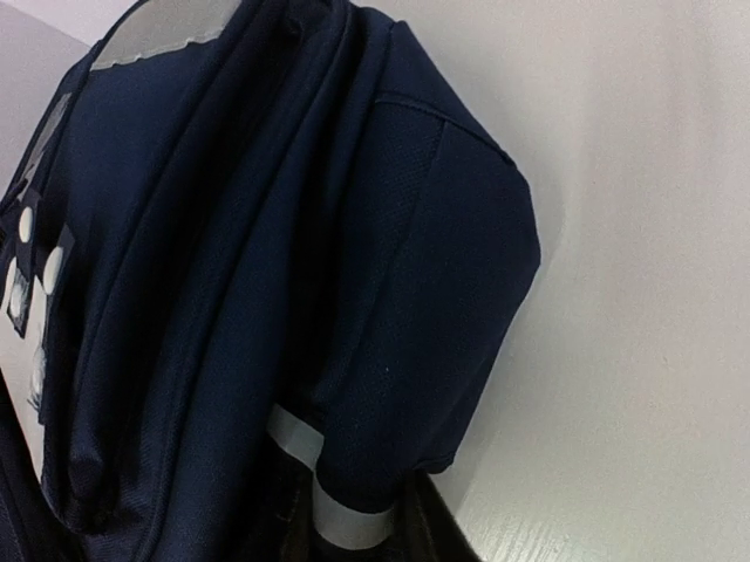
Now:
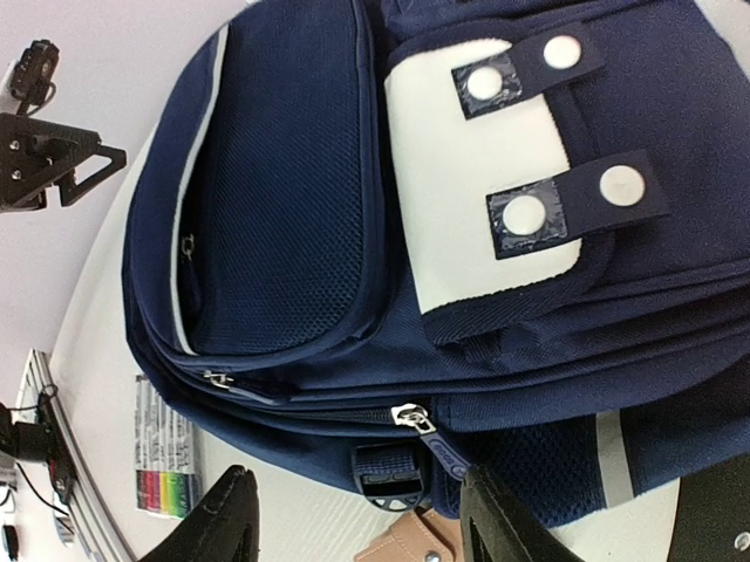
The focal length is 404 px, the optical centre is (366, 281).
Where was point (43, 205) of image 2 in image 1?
out of view
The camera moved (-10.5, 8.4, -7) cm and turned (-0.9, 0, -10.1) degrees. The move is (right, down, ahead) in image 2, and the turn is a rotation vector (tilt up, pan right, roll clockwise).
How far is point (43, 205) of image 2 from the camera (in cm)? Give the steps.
Same point in image 1: out of view, so can't triangulate
Depth by eye ~ 28.9 cm
